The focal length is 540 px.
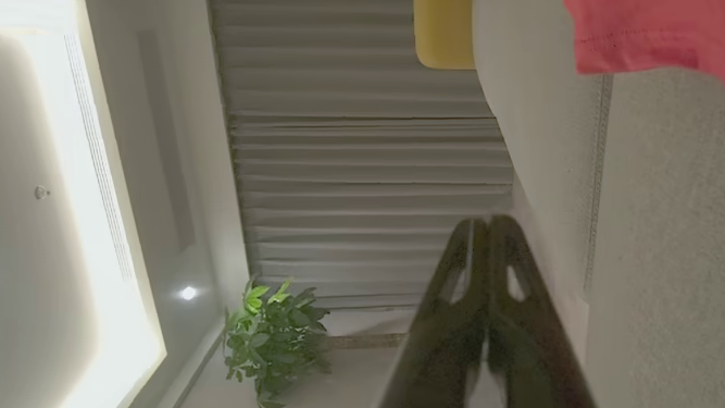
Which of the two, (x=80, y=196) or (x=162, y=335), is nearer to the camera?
(x=80, y=196)

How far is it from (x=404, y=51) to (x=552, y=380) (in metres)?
3.760

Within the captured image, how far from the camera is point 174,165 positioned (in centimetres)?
397.2

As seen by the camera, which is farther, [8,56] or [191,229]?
[191,229]

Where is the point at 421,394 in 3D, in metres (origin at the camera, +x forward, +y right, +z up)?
(0.066, 0.007, -0.023)

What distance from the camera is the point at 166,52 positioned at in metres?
3.808

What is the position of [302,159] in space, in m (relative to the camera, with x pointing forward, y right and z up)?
(4.088, -0.419, 0.330)

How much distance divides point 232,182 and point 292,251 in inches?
27.79

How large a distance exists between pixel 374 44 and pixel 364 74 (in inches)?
8.69

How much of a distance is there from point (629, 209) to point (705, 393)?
125 millimetres

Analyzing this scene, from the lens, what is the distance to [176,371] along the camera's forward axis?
13.112 ft

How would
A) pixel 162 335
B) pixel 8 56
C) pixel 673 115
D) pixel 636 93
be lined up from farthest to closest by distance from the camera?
pixel 162 335 → pixel 8 56 → pixel 636 93 → pixel 673 115

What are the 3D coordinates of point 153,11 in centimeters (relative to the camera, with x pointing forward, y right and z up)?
(365.4, -128.1, 121.2)

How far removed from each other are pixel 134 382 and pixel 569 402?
12.957 ft

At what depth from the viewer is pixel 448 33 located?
8.951 ft

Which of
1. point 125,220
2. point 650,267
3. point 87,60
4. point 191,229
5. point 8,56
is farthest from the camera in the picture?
point 191,229

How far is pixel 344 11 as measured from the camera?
3635mm

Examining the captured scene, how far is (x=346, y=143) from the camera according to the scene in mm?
3985

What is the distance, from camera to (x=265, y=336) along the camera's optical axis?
11.803 feet

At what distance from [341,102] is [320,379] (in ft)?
6.202

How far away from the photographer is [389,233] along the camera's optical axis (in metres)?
4.227

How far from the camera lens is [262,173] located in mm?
4186

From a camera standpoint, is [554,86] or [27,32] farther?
[27,32]
